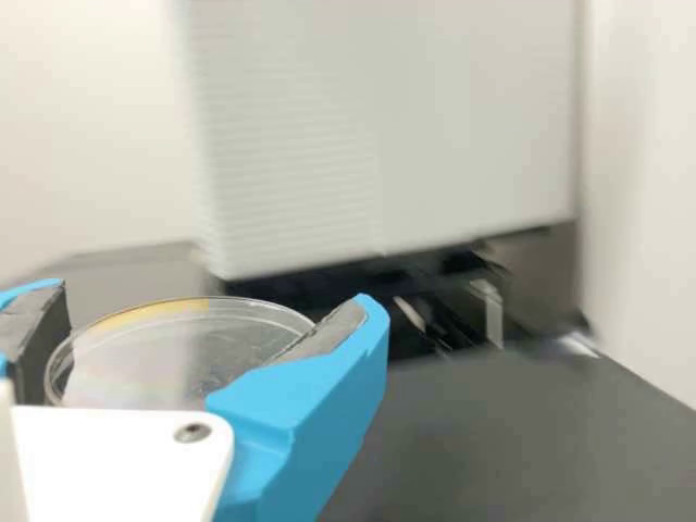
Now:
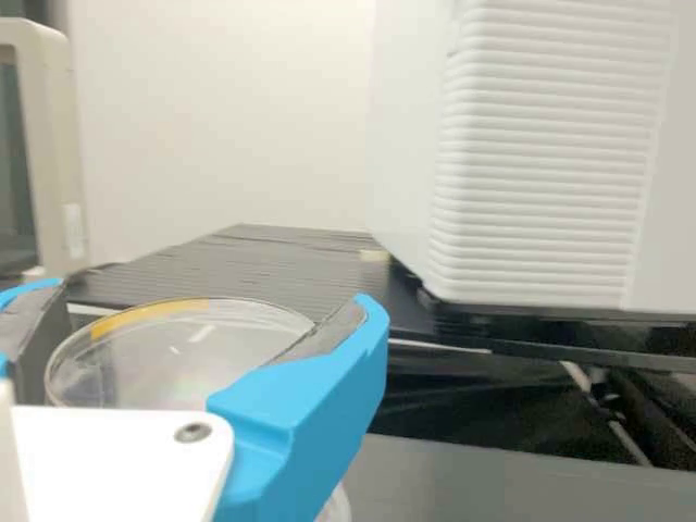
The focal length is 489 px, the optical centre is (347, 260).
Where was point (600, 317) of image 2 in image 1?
[361, 264]
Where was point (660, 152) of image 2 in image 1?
[364, 115]
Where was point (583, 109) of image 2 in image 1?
[289, 87]
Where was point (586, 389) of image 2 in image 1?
[421, 328]
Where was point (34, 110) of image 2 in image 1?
out of view
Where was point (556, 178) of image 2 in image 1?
[283, 152]
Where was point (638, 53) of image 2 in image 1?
[323, 31]
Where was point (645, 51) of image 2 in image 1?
[328, 29]
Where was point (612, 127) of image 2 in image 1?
[319, 99]
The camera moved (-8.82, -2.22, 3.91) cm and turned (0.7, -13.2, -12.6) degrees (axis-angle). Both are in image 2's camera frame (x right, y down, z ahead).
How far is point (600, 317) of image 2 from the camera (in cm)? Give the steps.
In image 1: (361, 264)
Lens distortion: small
Corrected for the turn = (361, 264) rotated by (-0.7, 13.2, 12.6) degrees = (474, 286)
Shift in x = 474 - 600 = -126 px
Pixels from centre = 474 - 347 = 127 px
Depth = (focal length · move right - pixels from centre · move ahead) / shift = (489 · (-8.82) - 127 · 3.91) / (-126) = (-4312.98 - 496.57) / (-126) = -4809.55 / (-126) = 38.2 cm
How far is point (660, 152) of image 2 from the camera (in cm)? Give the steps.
In image 1: (364, 115)
Lens distortion: small
Corrected for the turn = (364, 115) rotated by (-0.7, 13.2, 12.6) degrees = (511, 136)
Shift in x = 511 - 660 = -149 px
Pixels from centre = 511 - 347 = 164 px
Depth = (focal length · move right - pixels from centre · move ahead) / shift = (489 · (-8.82) - 164 · 3.91) / (-149) = (-4312.98 - 641.24) / (-149) = -4954.22 / (-149) = 33.2 cm
